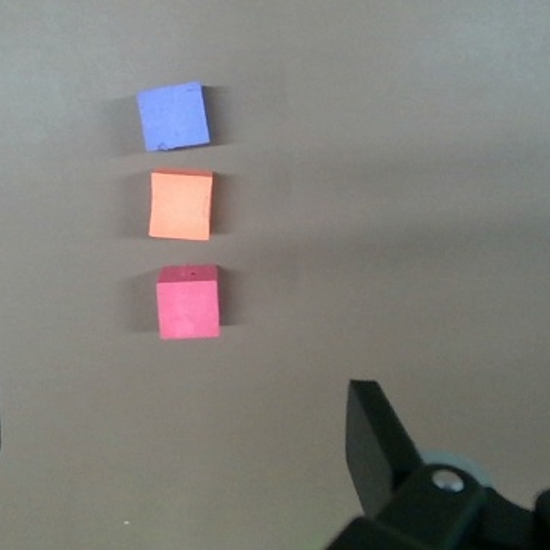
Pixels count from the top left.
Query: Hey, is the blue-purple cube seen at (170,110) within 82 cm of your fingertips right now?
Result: Yes.
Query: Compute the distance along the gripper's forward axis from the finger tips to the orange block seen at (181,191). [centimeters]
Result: 41.8 cm.
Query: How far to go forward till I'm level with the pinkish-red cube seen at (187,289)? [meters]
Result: 0.421 m.
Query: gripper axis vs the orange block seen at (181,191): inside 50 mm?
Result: Yes.
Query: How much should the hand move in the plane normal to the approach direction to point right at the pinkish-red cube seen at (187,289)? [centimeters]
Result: 1.4 cm left, then 7.4 cm down.
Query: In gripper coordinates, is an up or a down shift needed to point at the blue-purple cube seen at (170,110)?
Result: Up.
